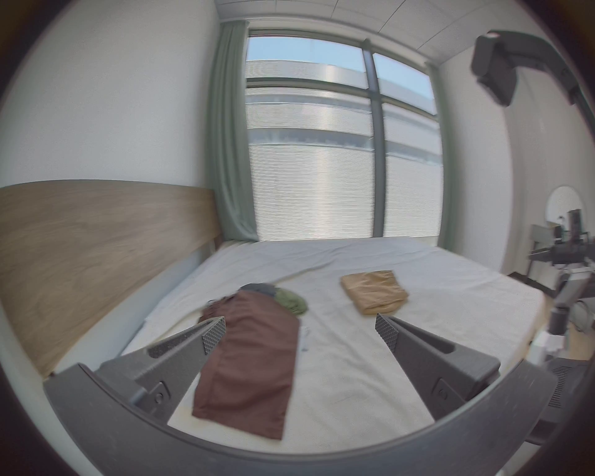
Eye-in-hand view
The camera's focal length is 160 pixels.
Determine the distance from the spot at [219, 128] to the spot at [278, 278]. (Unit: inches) 50.2 in
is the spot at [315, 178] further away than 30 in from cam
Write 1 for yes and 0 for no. 1
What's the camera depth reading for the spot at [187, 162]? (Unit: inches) 34.1 in
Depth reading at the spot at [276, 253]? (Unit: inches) 44.0 in
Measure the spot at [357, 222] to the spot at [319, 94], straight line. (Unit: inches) 56.9 in
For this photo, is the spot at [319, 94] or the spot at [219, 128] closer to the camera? the spot at [219, 128]
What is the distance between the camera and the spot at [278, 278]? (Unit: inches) 29.3 in
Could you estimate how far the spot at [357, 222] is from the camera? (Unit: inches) 65.4 in
